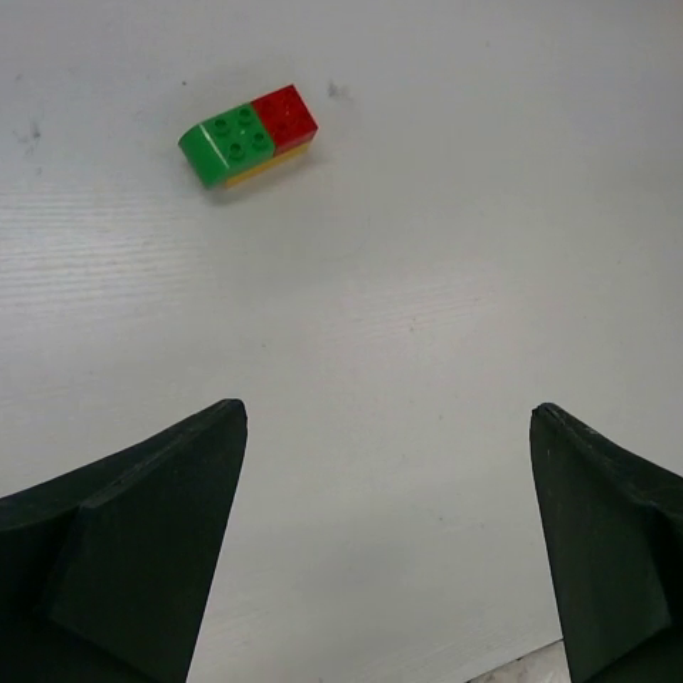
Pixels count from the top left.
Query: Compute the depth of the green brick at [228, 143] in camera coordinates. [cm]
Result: roughly 32.9 cm
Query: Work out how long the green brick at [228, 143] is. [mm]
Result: roughly 49 mm
